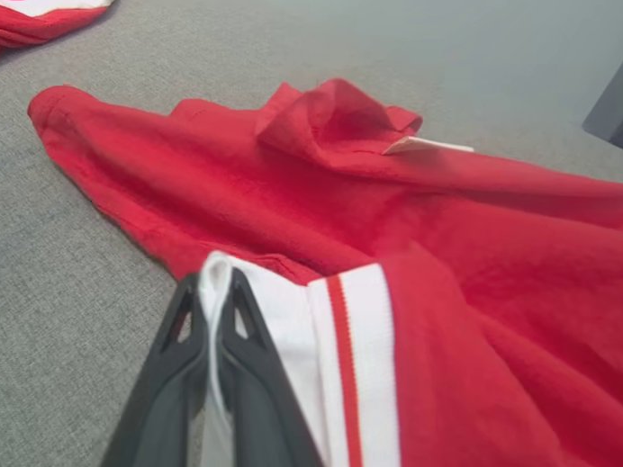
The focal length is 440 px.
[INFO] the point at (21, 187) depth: 20.3 centimeters.
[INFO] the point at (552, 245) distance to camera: 17.5 centimeters.
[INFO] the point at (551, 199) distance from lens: 20.1 centimeters.
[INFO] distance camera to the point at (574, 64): 57.0 centimeters.
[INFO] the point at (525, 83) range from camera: 61.1 centimeters.
